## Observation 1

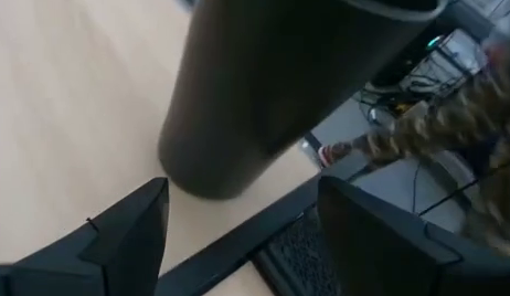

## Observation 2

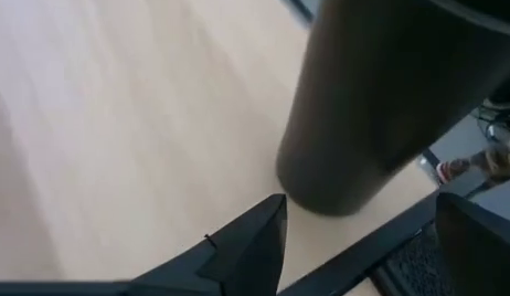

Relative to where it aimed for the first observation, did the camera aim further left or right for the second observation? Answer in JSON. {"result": "left"}
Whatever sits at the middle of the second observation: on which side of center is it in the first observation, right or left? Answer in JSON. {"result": "left"}
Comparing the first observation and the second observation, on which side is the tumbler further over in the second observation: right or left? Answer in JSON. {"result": "right"}
